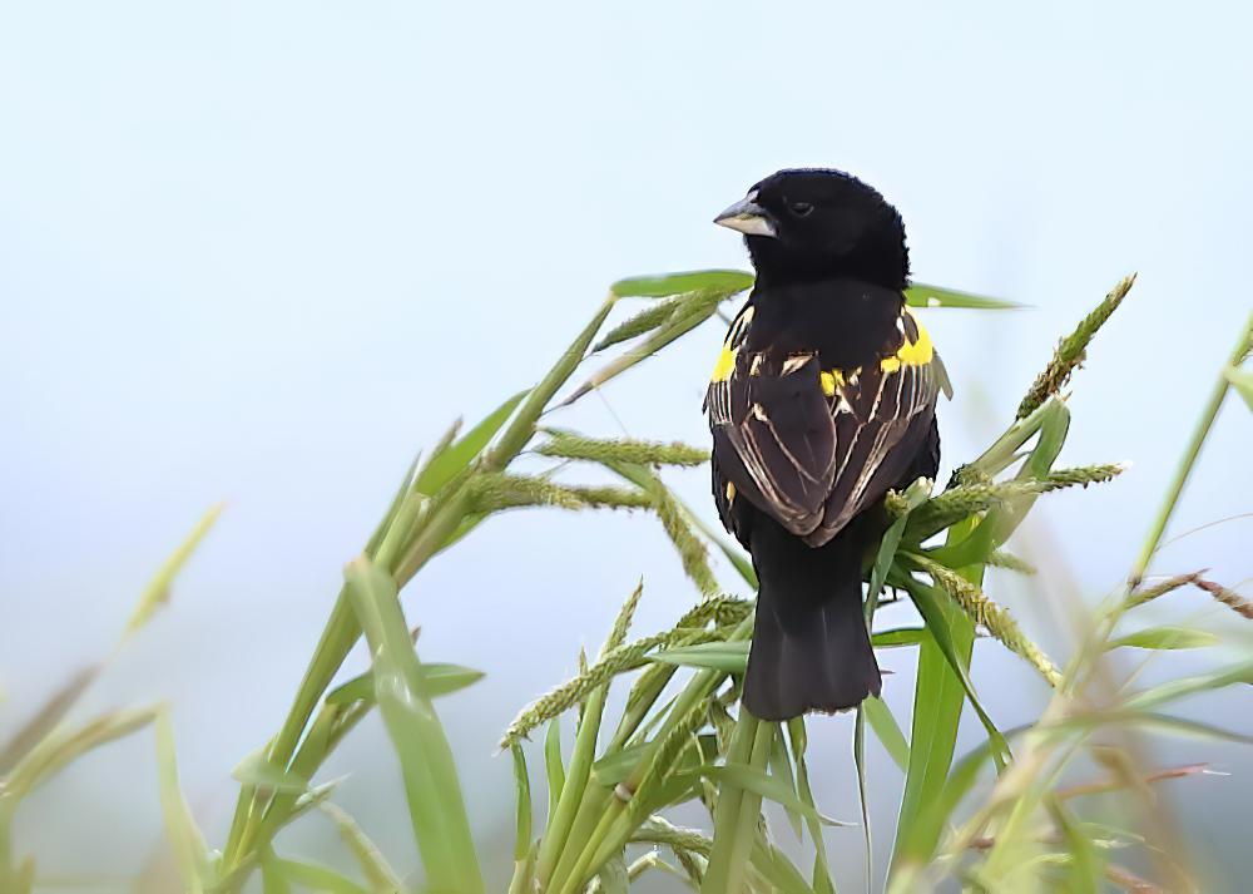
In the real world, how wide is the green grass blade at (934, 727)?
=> About 0.4 inches, judging by the image.
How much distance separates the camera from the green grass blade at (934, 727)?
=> It's roughly 17.6 inches from the lens.
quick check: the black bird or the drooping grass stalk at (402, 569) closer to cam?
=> The drooping grass stalk.
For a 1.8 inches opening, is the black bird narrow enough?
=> no
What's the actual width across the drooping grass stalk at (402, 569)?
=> My estimate is 0.3 inches.
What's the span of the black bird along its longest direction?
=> That's around 6.3 inches.
